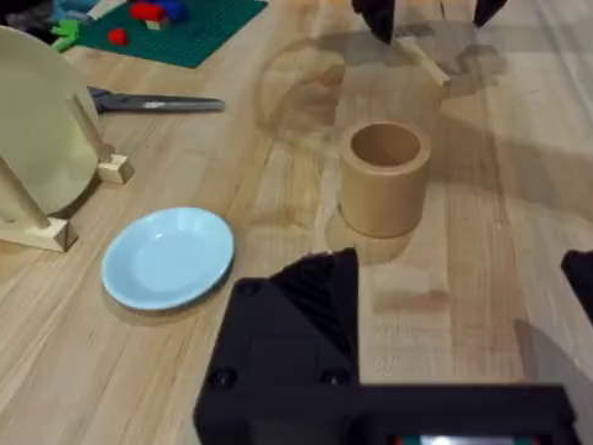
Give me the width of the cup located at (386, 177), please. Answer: Around 2.1 inches
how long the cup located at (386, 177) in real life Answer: Around 3.0 inches
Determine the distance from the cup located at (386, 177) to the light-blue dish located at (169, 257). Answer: Around 5.7 inches
